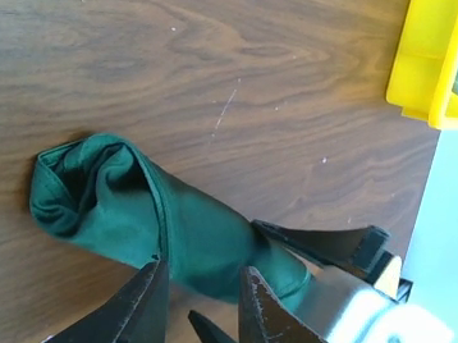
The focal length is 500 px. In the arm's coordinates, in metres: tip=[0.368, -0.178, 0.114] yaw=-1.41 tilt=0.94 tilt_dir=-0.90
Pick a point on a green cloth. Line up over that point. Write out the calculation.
Green cloth: pixel (102, 199)
Going straight down, the gripper lands at: (18, 182)
Offset right in the image ≈ 0.020 m
Offset up in the image ≈ -0.005 m
Image right, in the arm's axes = (cos(yaw), sin(yaw)) = (cos(-1.41), sin(-1.41)) = (0.160, -0.987)
Image up, in the arm's axes = (-sin(yaw), cos(yaw)) = (0.987, 0.160)
Move = offset right × image right + offset up × image up = 0.020 × (0.160, -0.987) + (-0.005) × (0.987, 0.160) = (-0.002, -0.021) m
New position = tip + move = (0.368, -0.178) + (-0.002, -0.021) = (0.366, -0.199) m
Distance to move = √((-0.002)² + (-0.021)²) = 0.021 m
Already lined up (within 0.02 m)? 0.021 ≥ 0.02, so no
